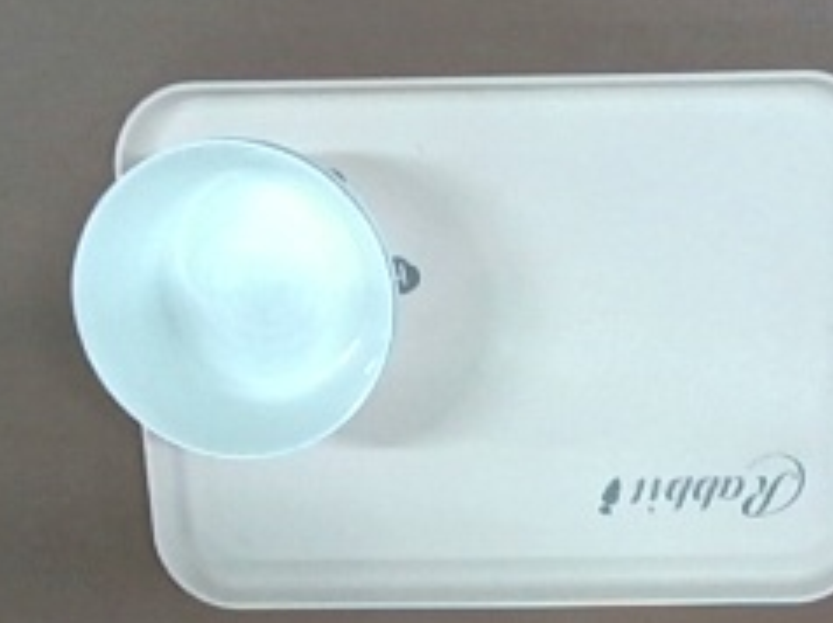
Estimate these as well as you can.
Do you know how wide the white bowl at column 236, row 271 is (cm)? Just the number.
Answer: 11.6
